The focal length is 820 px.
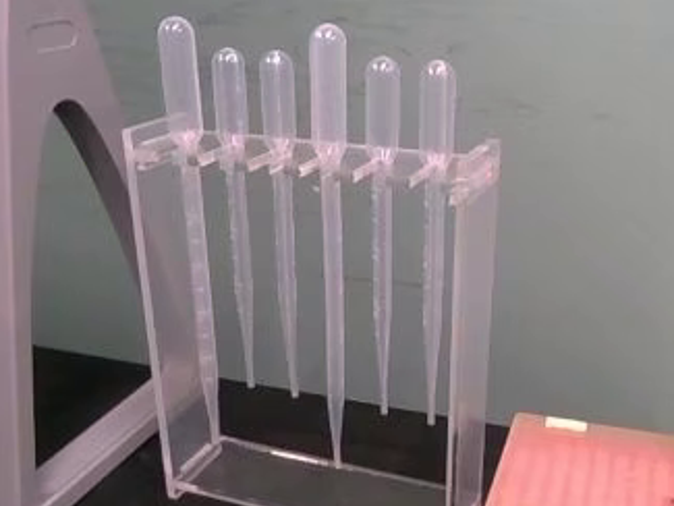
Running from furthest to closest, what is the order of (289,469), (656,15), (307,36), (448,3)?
(307,36) > (448,3) > (656,15) > (289,469)

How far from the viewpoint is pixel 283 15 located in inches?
29.39

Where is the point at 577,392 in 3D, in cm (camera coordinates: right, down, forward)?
(23.2, 13.5, 76.5)

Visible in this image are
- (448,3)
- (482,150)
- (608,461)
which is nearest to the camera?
(482,150)

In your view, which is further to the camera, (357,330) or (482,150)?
(357,330)

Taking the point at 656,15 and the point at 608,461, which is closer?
the point at 608,461

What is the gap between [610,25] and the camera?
2.101 ft

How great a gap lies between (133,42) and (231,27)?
0.346 feet

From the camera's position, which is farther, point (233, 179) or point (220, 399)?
point (220, 399)

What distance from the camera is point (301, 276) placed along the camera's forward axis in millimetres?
825

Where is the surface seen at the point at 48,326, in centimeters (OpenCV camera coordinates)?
(-33.1, 8.7, 97.7)

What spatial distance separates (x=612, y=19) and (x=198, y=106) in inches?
16.16

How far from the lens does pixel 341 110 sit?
13.24 inches

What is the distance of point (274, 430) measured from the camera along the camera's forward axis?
1.568 ft

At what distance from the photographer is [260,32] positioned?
2.495 feet

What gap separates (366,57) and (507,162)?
15.6 cm

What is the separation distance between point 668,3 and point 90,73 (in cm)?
44.4

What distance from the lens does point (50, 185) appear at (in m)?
0.901

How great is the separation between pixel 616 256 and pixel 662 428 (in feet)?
0.587

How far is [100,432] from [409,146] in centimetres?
39.4

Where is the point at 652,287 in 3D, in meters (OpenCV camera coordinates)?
(0.280, 0.030, 0.701)

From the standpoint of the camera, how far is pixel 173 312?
0.390 m

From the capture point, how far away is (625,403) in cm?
74.8
